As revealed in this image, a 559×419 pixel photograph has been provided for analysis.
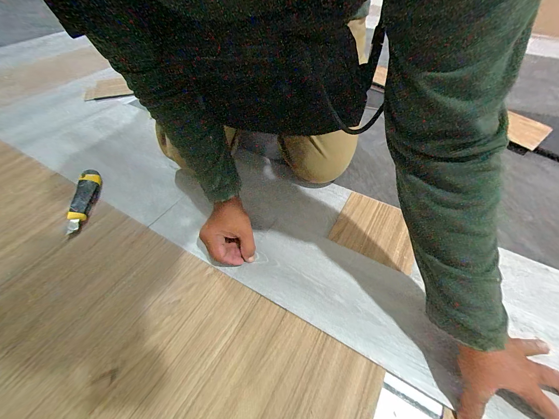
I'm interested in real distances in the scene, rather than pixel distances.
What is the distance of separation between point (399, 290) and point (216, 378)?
0.30 m

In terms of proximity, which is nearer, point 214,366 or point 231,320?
point 214,366

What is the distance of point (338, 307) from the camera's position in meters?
0.37

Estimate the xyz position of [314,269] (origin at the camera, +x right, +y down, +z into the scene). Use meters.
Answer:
(0.059, 0.102, 0.416)

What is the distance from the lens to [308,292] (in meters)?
0.39

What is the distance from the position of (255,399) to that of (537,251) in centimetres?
54.5

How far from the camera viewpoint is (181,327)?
359 millimetres

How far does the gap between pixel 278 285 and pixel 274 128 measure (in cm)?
26.2

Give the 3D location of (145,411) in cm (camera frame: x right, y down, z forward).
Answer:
(-16.2, 24.5, 29.6)

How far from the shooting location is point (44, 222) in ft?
2.28

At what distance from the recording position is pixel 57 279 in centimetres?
40.1

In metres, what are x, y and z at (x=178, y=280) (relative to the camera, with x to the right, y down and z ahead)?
(-0.166, 0.119, 0.404)

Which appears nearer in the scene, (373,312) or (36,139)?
(373,312)

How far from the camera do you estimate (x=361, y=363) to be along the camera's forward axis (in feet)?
1.08

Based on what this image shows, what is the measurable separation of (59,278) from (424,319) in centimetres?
58.0

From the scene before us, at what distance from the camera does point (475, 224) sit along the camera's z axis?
0.24 m

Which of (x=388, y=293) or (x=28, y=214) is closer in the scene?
(x=388, y=293)

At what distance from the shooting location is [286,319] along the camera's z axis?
14.42 inches

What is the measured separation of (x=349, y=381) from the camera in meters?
0.32

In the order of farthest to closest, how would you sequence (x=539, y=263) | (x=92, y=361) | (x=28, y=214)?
1. (x=28, y=214)
2. (x=539, y=263)
3. (x=92, y=361)

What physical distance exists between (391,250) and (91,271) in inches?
20.50

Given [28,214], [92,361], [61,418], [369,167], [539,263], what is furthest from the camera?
[28,214]

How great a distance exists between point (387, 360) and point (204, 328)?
259mm
